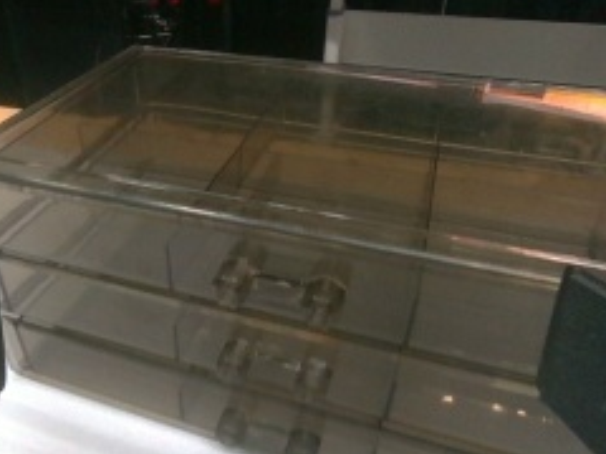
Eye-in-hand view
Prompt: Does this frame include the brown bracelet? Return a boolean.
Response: false

Prompt: Compare the spot at pixel column 387, row 311 with the spot at pixel column 64, row 377: which one is closer to the camera?
Response: spot at pixel column 387, row 311

Prompt: Is the spot at pixel column 246, row 412 nearer the camera than the spot at pixel column 225, row 21, or is it the reverse?
Response: spot at pixel column 246, row 412

Prompt: Any drawer box in view? Return a boolean.
Response: true

